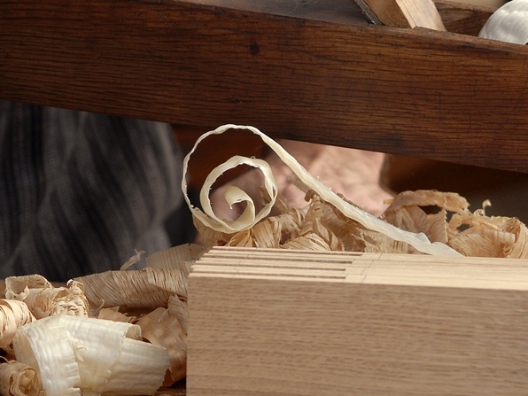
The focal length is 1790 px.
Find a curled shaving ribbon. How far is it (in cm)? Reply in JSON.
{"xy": [271, 196], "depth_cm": 105.7}
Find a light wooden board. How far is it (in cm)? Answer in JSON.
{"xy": [430, 345], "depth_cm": 90.9}
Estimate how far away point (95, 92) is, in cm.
107.5
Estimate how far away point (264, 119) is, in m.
1.055
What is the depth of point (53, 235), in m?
1.418
